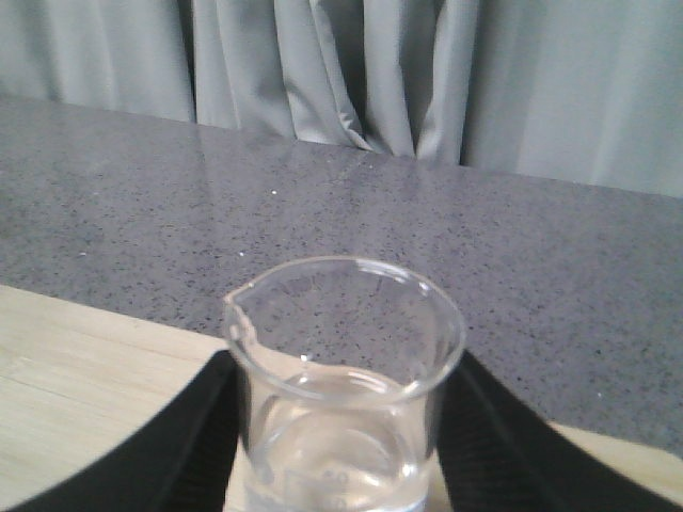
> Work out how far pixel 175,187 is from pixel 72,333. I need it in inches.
distance from pixel 175,187 to pixel 72,333 is roughly 8.3 in
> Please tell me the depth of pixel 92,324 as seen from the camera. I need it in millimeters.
In camera coordinates, pixel 92,324 has a depth of 222 mm.
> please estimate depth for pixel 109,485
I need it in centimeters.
The distance between the lens and pixel 109,485 is 6.7 cm.
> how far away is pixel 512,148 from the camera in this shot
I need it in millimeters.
From where the picture was taken, pixel 512,148 is about 491 mm away.
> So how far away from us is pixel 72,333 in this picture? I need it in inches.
From the lens, pixel 72,333 is about 8.5 in away.
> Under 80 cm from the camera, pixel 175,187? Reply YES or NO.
YES
